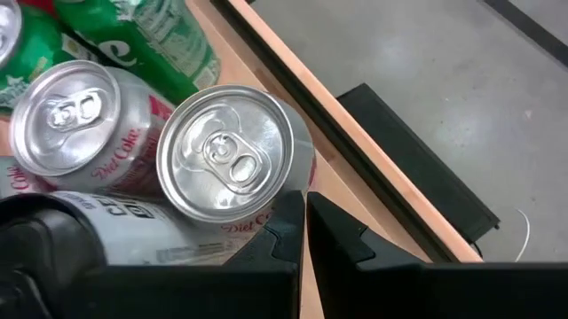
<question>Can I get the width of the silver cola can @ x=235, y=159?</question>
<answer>5.9cm</answer>
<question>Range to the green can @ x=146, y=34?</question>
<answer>16.6cm</answer>
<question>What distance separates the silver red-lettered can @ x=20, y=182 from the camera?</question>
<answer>13.0cm</answer>
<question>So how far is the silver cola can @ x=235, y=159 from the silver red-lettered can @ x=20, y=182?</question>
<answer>10.5cm</answer>
